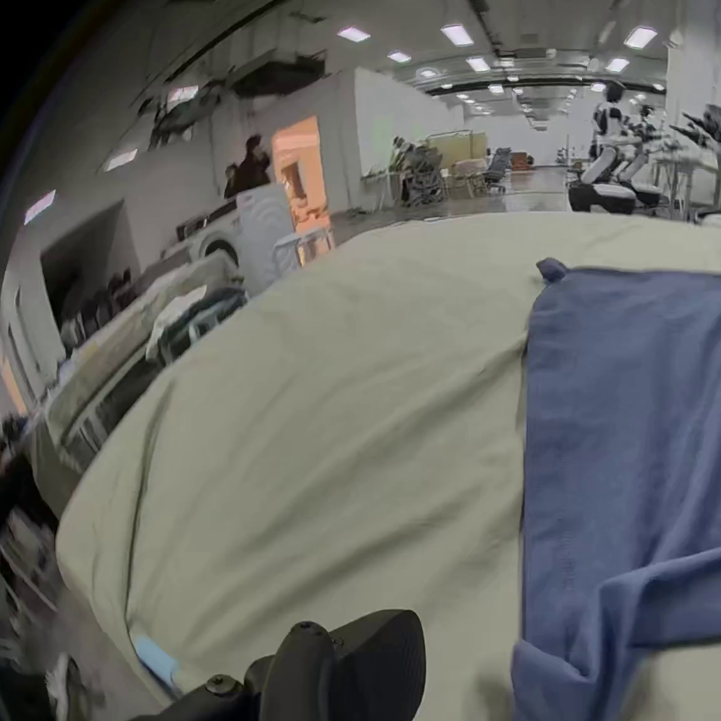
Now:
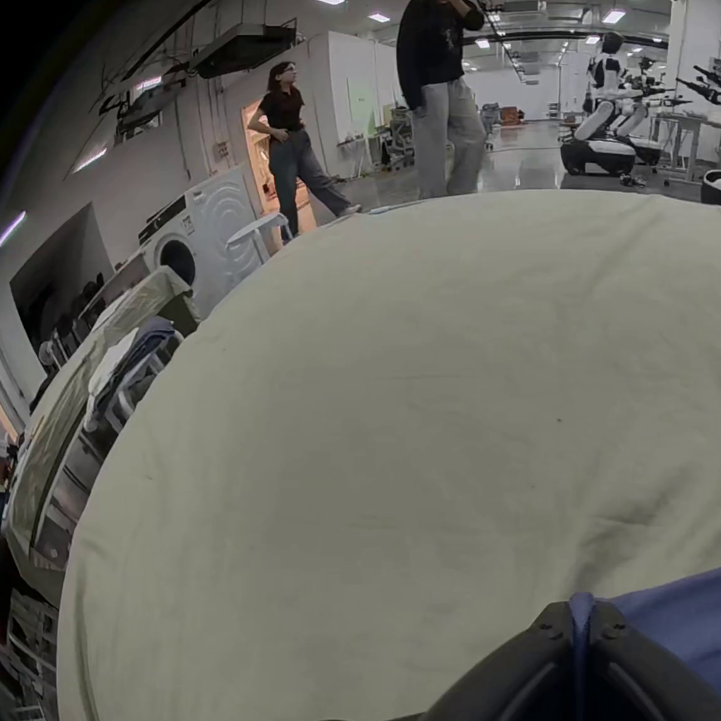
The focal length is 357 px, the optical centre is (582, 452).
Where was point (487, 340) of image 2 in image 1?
[537, 260]
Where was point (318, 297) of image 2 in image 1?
[412, 251]
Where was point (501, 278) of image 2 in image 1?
[540, 244]
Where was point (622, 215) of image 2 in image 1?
[616, 224]
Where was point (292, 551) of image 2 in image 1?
[434, 308]
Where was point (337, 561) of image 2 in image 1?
[465, 306]
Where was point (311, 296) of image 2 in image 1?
[405, 252]
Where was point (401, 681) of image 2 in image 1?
[501, 327]
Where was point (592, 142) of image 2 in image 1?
[596, 185]
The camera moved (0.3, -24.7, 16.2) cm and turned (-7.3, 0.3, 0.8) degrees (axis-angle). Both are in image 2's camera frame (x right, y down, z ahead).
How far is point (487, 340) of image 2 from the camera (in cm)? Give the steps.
Match in image 1: (537, 260)
Lens distortion: too large to triangulate
Depth by eye ≈ 26.7 cm
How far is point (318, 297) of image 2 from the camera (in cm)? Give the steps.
Match in image 1: (412, 251)
Lens distortion: too large to triangulate
Depth by eye ≈ 34.1 cm
